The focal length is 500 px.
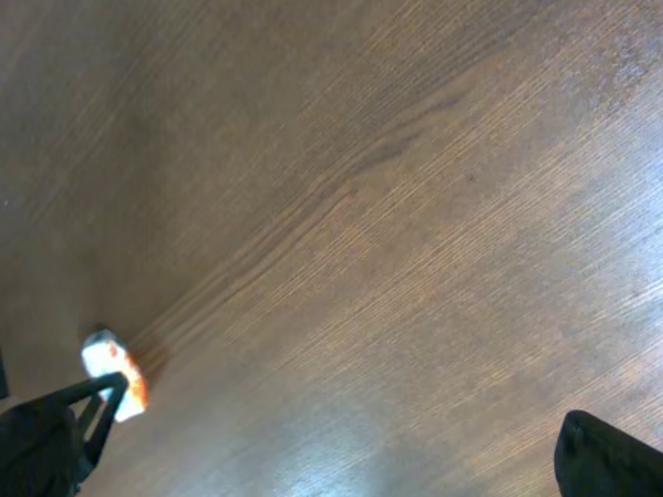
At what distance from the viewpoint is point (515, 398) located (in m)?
0.384

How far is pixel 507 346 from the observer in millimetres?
375

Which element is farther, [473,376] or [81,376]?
[81,376]

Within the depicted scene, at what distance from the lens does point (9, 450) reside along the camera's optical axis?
7.3 centimetres

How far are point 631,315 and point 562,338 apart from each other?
0.047 meters

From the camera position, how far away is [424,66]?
34.0cm

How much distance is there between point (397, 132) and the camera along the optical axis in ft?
1.163

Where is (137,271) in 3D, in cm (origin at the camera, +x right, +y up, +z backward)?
(-17.3, -2.0, -43.6)

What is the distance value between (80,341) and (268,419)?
19.9 cm

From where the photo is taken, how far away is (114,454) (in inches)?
19.64

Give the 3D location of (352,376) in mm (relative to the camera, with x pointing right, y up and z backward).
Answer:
(17, -107, -412)

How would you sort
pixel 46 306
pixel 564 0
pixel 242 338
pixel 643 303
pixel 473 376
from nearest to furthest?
pixel 564 0
pixel 643 303
pixel 473 376
pixel 242 338
pixel 46 306

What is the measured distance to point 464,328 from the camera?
379 millimetres

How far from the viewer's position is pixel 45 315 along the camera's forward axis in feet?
1.557

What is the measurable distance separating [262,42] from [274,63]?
0.018 m

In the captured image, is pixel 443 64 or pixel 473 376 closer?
pixel 443 64

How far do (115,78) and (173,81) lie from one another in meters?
0.052

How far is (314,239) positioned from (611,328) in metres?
0.223

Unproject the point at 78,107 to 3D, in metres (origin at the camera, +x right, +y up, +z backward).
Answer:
(-0.212, 0.118, -0.409)

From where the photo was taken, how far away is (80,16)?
1.273ft

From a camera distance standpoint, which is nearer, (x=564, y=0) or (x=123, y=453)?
(x=564, y=0)

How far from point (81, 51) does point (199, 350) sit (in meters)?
0.270

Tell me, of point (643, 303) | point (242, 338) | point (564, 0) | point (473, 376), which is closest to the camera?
point (564, 0)
